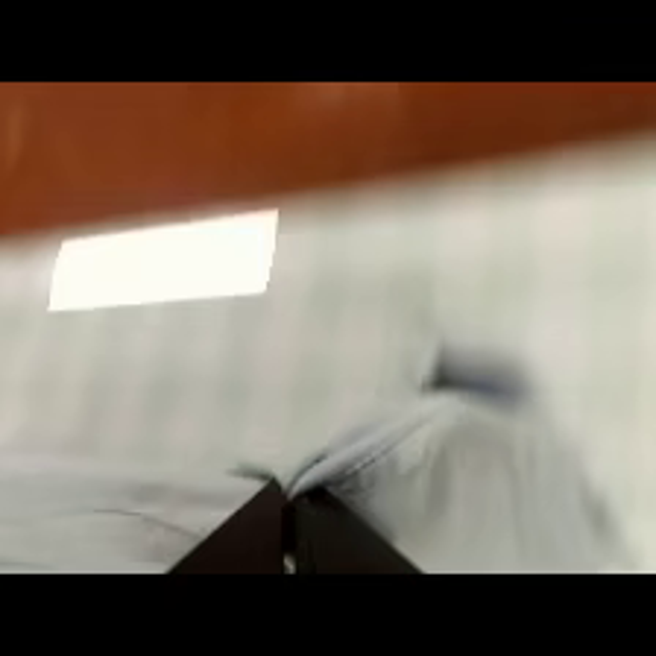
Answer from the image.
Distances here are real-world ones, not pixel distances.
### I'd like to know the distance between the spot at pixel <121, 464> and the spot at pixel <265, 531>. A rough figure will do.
52 cm

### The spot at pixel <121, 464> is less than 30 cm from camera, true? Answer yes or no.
no

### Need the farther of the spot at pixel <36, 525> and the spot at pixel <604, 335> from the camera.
the spot at pixel <36, 525>

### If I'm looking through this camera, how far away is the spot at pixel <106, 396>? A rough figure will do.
69 cm

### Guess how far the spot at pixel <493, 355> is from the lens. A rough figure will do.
55 cm

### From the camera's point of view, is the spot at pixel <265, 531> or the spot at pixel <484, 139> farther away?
the spot at pixel <484, 139>

